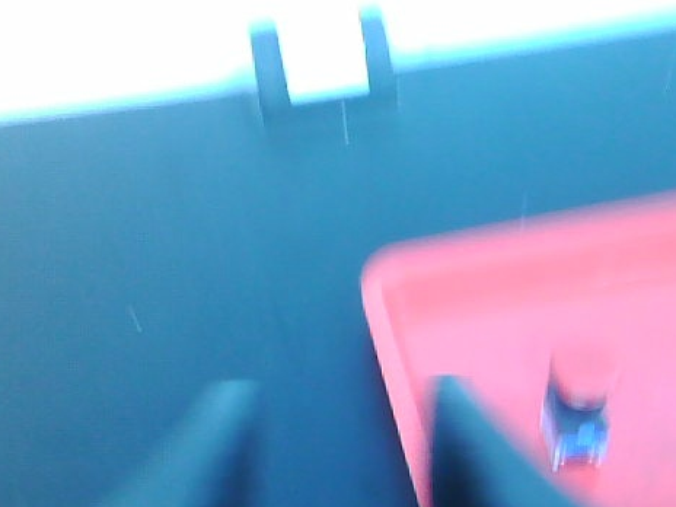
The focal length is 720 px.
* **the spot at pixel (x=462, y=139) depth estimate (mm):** 714
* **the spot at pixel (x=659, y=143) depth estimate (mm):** 686
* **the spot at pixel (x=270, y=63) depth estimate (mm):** 754
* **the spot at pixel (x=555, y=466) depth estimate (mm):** 436
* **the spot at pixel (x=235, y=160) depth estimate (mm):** 713
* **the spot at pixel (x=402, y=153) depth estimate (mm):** 704
